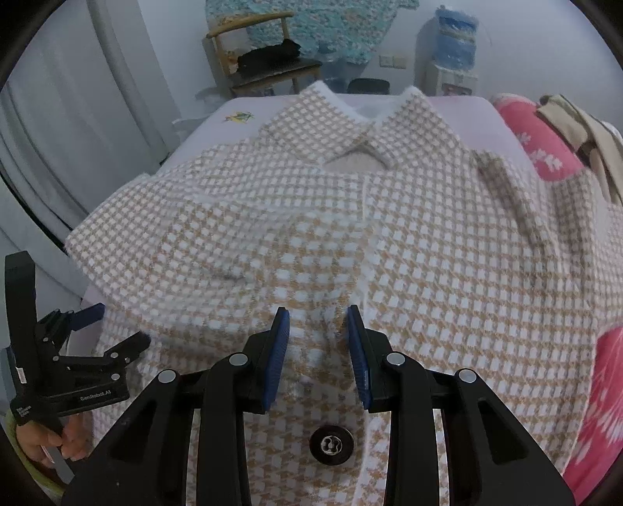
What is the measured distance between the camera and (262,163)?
0.257 m

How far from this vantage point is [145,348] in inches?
5.76

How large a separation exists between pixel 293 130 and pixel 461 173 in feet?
0.629

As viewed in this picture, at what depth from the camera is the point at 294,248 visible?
15.5 centimetres

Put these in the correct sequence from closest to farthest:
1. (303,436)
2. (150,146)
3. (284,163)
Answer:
1. (303,436)
2. (284,163)
3. (150,146)

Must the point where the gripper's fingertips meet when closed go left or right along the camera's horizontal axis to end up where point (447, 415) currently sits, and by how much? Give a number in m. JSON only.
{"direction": "right", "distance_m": 0.042}

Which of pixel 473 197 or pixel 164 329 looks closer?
pixel 164 329

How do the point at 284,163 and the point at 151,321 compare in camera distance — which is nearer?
the point at 151,321

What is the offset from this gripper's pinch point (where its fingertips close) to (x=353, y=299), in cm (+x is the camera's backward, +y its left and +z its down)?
(-0.4, -1.9, -1.1)

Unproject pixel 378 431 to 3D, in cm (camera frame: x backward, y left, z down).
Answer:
(-10.4, -3.3, 9.7)

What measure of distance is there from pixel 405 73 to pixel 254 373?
1692 millimetres

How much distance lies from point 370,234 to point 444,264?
0.221 ft

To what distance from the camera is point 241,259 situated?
165mm

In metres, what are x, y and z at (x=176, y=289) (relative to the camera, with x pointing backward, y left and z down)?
(-0.167, 0.111, 0.028)

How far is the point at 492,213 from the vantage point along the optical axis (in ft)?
0.564

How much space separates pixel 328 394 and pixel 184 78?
1.578 meters

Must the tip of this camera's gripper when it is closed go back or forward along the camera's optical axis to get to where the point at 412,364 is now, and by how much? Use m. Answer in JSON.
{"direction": "back", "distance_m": 0.058}

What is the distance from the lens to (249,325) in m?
0.133

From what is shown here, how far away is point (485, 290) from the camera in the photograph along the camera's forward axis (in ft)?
0.487

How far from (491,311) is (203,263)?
0.221 meters

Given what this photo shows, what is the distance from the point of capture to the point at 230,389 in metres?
0.060

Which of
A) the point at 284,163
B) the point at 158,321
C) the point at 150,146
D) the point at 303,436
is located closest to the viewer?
the point at 303,436

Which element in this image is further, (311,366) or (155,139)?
(155,139)

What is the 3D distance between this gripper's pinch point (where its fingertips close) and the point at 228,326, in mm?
55

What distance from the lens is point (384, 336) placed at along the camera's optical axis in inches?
3.63

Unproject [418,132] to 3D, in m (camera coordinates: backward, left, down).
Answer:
(-0.223, -0.109, -0.132)

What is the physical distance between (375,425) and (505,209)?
19.9 cm
